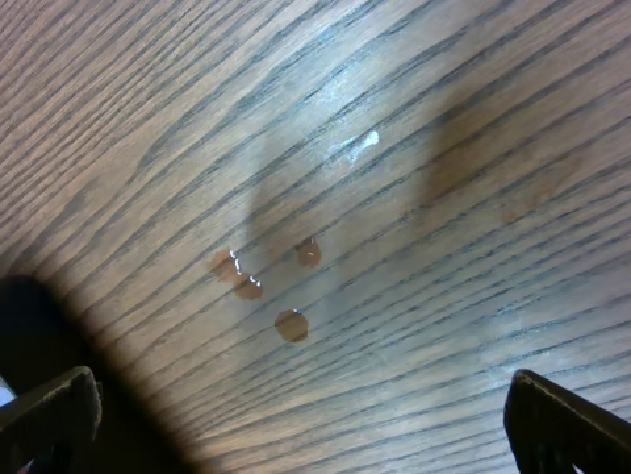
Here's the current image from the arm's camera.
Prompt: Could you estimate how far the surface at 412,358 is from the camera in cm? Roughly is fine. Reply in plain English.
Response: It's about 16 centimeters away.

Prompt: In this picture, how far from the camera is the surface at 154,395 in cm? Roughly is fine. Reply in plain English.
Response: Roughly 19 centimeters.

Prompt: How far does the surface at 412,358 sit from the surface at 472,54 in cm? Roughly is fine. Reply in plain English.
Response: It's about 11 centimeters.

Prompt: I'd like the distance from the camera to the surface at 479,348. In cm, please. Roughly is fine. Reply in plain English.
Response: The surface at 479,348 sits about 15 centimeters away.

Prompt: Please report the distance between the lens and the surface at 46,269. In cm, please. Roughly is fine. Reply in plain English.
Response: 18 centimeters, roughly.

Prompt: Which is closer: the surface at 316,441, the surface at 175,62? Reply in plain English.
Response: the surface at 175,62

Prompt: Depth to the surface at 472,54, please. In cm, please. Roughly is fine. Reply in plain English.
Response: Close to 13 centimeters.

